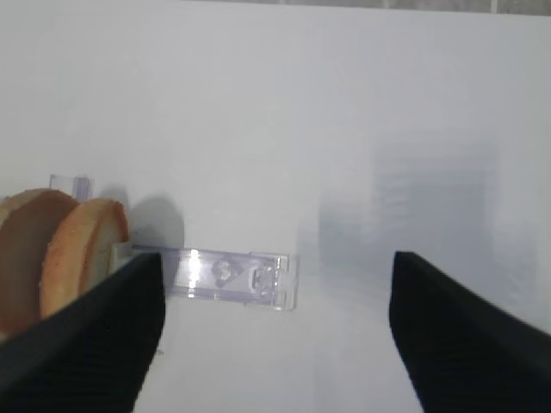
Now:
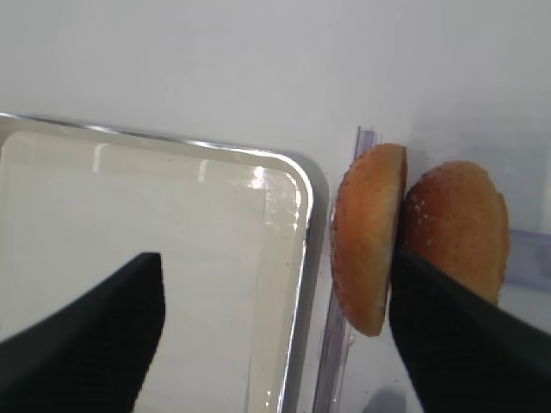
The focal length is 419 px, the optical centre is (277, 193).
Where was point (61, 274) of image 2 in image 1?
out of view
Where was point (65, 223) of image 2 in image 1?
out of view
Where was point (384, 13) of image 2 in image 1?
[88, 86]
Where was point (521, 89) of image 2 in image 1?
[191, 141]
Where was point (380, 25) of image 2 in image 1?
[85, 95]
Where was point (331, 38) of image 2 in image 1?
[49, 106]
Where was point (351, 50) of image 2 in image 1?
[65, 115]
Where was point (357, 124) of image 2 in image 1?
[72, 173]
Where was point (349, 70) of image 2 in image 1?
[64, 131]
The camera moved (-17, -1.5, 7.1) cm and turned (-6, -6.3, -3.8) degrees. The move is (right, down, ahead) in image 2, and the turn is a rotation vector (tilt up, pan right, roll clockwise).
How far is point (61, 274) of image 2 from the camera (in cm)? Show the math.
Same point in image 1: out of view, so can't triangulate
Depth by eye ≈ 31.1 cm
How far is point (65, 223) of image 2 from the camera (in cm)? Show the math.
Same point in image 1: out of view, so can't triangulate
Depth by eye ≈ 30.8 cm
